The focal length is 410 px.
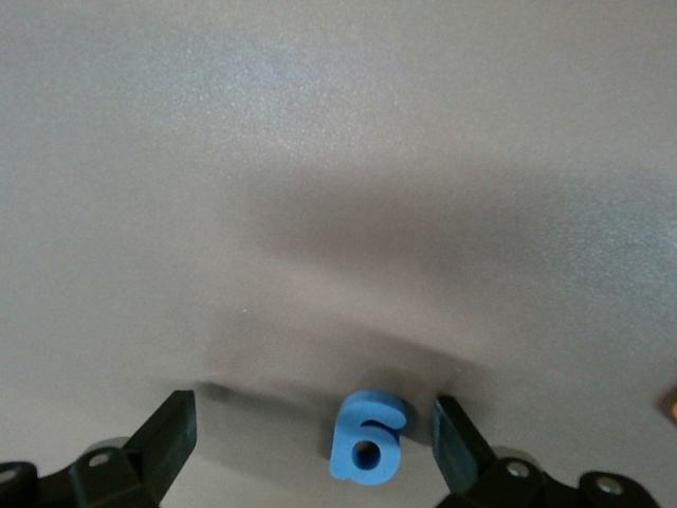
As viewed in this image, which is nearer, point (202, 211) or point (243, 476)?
point (202, 211)

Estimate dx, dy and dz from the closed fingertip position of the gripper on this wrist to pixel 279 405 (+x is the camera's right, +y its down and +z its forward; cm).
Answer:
(-1.2, -0.9, -1.7)

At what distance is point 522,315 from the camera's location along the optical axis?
129 millimetres

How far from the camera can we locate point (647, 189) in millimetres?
117

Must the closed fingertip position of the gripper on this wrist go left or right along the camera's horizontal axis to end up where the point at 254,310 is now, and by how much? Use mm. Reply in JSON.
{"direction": "left", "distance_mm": 20}

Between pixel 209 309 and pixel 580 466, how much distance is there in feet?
0.451

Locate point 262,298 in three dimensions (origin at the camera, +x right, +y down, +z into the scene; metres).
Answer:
(-0.027, 0.014, 0.139)

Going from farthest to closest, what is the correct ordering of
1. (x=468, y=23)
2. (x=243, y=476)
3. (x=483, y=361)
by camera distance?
1. (x=243, y=476)
2. (x=483, y=361)
3. (x=468, y=23)

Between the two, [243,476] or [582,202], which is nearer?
[582,202]

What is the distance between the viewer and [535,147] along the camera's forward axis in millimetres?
118

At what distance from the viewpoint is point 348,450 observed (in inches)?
5.51

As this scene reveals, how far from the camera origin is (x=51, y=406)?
15.9 cm

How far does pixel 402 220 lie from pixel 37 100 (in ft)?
0.410

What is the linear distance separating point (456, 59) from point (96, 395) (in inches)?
6.74

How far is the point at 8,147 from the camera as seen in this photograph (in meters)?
0.138

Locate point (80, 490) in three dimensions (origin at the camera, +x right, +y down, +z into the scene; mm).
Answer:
(-59, 53, 92)

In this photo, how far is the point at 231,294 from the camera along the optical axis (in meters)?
0.140

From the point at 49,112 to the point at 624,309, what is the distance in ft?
0.637

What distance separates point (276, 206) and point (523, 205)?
0.248ft

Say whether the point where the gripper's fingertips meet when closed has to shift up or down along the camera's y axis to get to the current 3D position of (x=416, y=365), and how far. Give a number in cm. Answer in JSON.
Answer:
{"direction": "up", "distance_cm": 2.6}

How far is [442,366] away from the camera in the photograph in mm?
136

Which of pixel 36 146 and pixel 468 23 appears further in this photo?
pixel 36 146

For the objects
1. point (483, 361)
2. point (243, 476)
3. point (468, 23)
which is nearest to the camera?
point (468, 23)

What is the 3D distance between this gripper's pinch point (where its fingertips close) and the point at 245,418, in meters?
0.029

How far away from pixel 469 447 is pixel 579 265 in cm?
6.3

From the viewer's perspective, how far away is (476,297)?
0.426 feet

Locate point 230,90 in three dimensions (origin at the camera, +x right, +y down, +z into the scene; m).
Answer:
(-0.034, -0.052, 0.125)
